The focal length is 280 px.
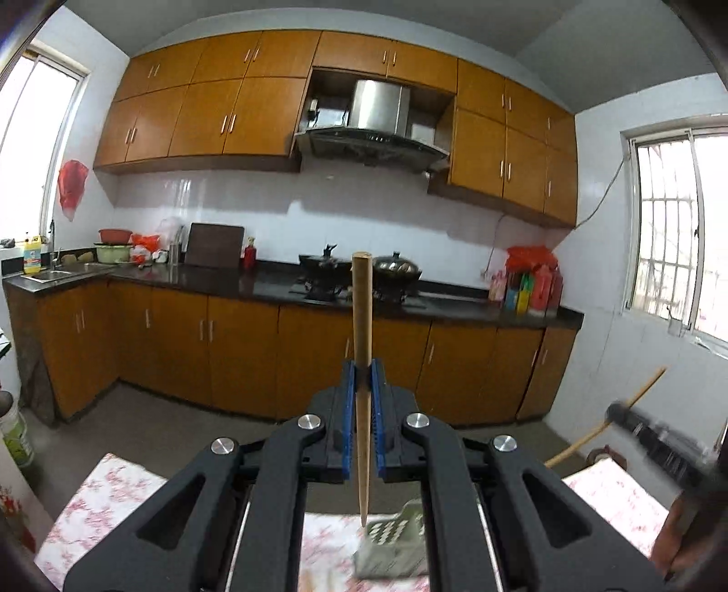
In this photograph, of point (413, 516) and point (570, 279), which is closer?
point (413, 516)

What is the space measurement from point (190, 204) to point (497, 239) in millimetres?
2277

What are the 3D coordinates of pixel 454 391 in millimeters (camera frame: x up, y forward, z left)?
(-547, 1488, -526)

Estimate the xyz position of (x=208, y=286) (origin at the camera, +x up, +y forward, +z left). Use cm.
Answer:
(4.7, 126.3, 78.1)

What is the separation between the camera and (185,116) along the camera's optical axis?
1199mm

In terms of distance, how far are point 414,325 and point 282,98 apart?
1460 millimetres

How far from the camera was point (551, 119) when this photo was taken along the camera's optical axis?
1.430 metres

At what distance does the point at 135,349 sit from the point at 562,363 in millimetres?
2770

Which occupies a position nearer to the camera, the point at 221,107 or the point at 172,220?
the point at 221,107

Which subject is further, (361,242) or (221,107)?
(361,242)

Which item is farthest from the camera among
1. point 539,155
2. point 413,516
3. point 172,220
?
point 172,220

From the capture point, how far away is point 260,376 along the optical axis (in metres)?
1.346

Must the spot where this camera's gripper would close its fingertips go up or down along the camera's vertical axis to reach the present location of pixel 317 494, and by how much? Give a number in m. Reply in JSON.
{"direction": "down", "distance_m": 0.833}

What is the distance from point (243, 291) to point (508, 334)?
145.7cm

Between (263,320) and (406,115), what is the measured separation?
140.5 centimetres

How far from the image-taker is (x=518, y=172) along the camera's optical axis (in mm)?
1486

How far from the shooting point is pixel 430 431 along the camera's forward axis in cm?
7.4

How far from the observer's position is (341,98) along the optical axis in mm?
1614

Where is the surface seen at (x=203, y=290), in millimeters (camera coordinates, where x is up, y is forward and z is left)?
(26, 1227, 787)

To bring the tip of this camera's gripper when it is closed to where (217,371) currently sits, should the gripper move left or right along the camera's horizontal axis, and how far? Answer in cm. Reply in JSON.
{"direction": "left", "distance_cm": 77.5}

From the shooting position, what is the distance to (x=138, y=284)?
117.0 cm

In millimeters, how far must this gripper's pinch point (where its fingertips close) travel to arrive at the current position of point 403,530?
299

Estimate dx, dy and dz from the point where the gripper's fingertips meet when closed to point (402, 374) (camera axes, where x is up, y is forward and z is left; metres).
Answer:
(-0.377, 1.295, -0.206)

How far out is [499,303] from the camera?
191.3 centimetres

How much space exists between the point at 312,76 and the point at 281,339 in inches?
60.65

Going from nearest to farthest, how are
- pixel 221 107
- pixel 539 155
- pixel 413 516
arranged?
pixel 413 516, pixel 221 107, pixel 539 155

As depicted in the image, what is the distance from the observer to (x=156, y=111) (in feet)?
3.774
